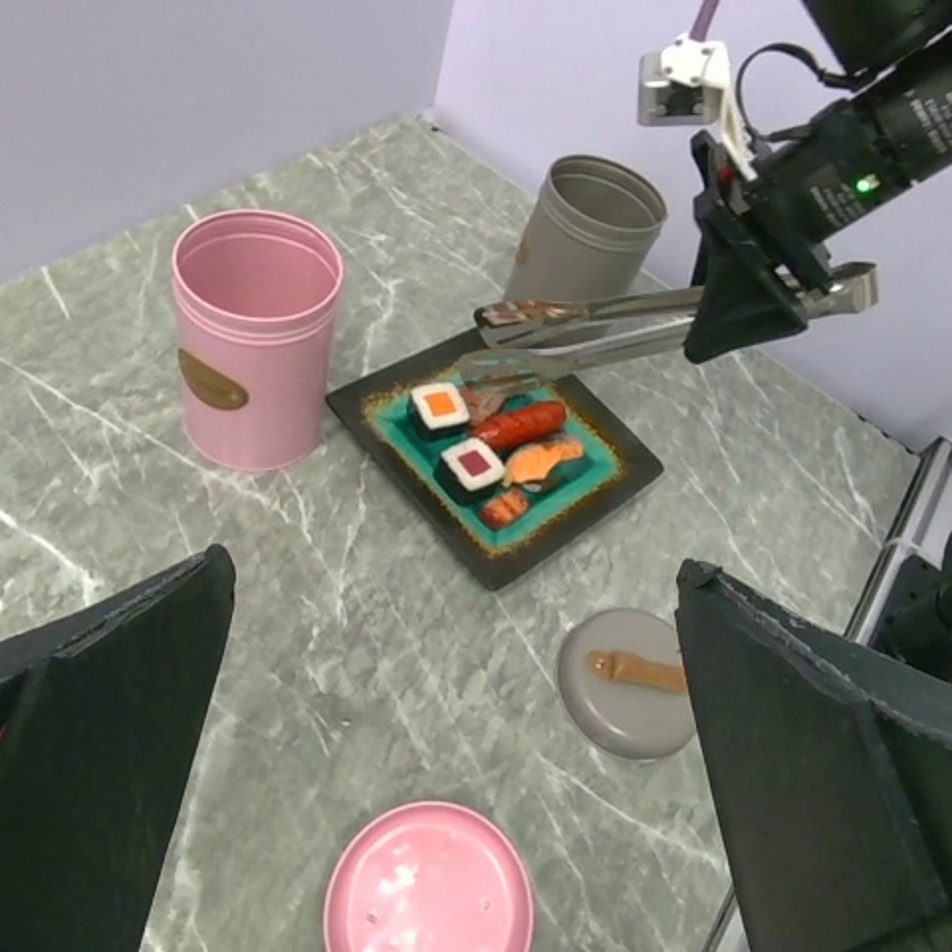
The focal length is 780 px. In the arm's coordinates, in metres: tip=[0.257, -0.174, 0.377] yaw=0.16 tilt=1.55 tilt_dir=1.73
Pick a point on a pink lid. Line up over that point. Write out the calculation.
Pink lid: pixel (431, 881)
Going straight down, the gripper lands at: (317, 906)
Error right in the picture: about 0.062 m
Error up in the picture: about 0.014 m
Picture right, in the arm's axes = (cos(yaw), sin(yaw)) = (cos(0.16), sin(0.16)) = (0.987, 0.159)
Picture up, in the arm's axes = (-sin(yaw), cos(yaw)) = (-0.159, 0.987)
Move = error right * picture right + error up * picture up = 0.062 * (0.987, 0.159) + 0.014 * (-0.159, 0.987) = (0.059, 0.024) m
Target = tip + move = (0.257, -0.174) + (0.059, 0.024) = (0.316, -0.150) m
Length of the move = sqrt(0.059^2 + 0.024^2) = 0.064 m
Lined up before the move (within 0.02 m)? 0.064 >= 0.02, so no
